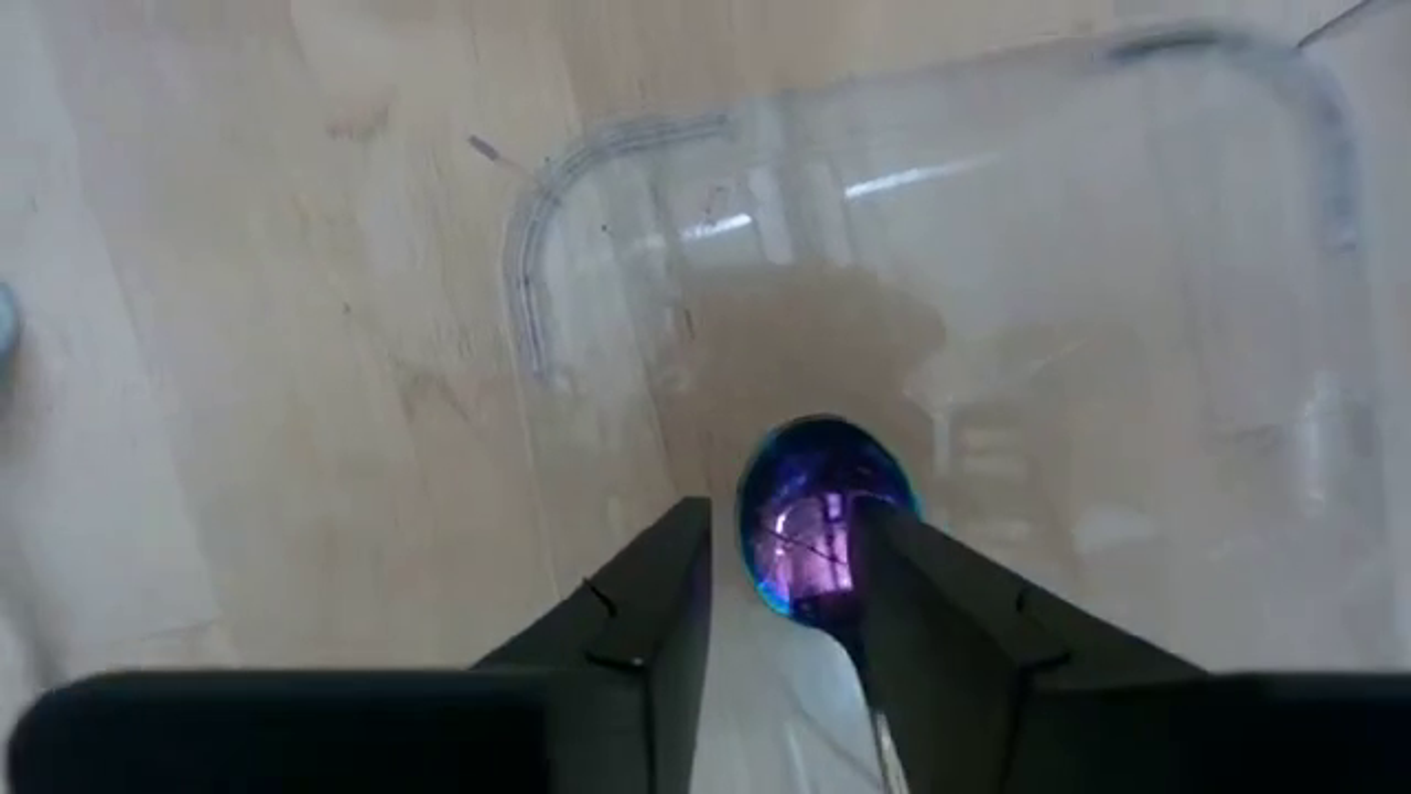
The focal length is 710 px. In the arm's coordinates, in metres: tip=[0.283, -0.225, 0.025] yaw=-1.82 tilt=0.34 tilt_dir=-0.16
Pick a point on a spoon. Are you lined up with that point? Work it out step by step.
Spoon: pixel (814, 530)
Going straight down, the gripper lands at: (776, 515)
Gap right in the picture ≈ 0.007 m
Gap up in the picture ≈ -0.002 m
Picture right, in the arm's axes = (cos(yaw), sin(yaw)) = (cos(-1.82), sin(-1.82)) = (-0.247, -0.969)
Picture up, in the arm's axes = (-sin(yaw), cos(yaw)) = (0.969, -0.247)
Move = gap right × picture right + gap up × picture up = 0.007 × (-0.247, -0.969) + (-0.002) × (0.969, -0.247) = (-0.004, -0.006) m
Goal = tip + move = (0.283, -0.225) + (-0.004, -0.006) = (0.279, -0.231) m
Distance to move = √((-0.004)² + (-0.006)²) = 0.007 m
Lined up (within 0.02 m)? 0.007 < 0.02, so yes
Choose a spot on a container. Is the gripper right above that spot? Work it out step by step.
Container: pixel (1059, 290)
Going straight down, the gripper lands at: (776, 515)
Gap right in the picture ≈ 0.050 m
Gap up in the picture ≈ 0.038 m
Picture right, in the arm's axes = (cos(yaw), sin(yaw)) = (cos(-1.82), sin(-1.82)) = (-0.247, -0.969)
Picture up, in the arm's axes = (-sin(yaw), cos(yaw)) = (0.969, -0.247)
Move = gap right × picture right + gap up × picture up = 0.050 × (-0.247, -0.969) + 0.038 × (0.969, -0.247) = (0.024, -0.058) m
Goal = tip + move = (0.283, -0.225) + (0.024, -0.058) = (0.307, -0.283) m
Distance to move = √(0.024² + (-0.058)²) = 0.063 m
Lined up (within 0.02 m)? 0.063 ≥ 0.02, so no
